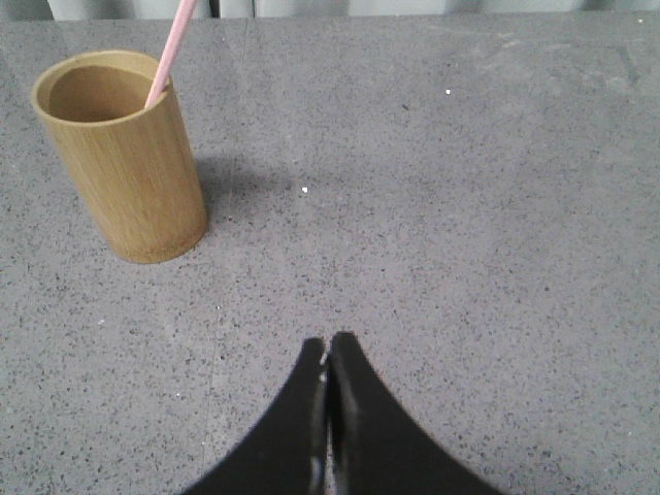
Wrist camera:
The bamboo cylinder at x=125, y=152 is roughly 3 inches across.
